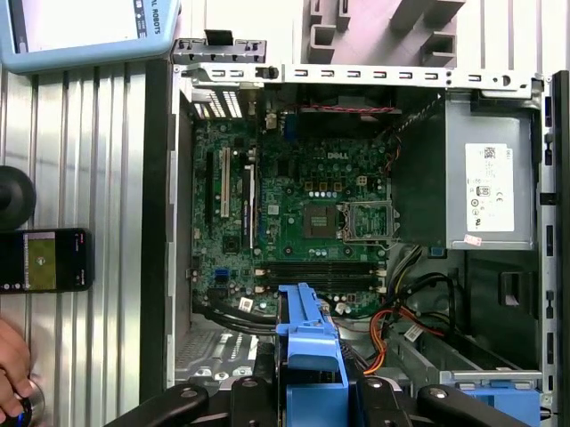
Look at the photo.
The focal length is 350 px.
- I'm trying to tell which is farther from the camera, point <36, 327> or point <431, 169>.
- Point <36, 327>
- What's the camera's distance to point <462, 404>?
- 3.9 inches
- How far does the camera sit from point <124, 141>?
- 18.0 inches
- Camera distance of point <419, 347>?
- 17.3 inches
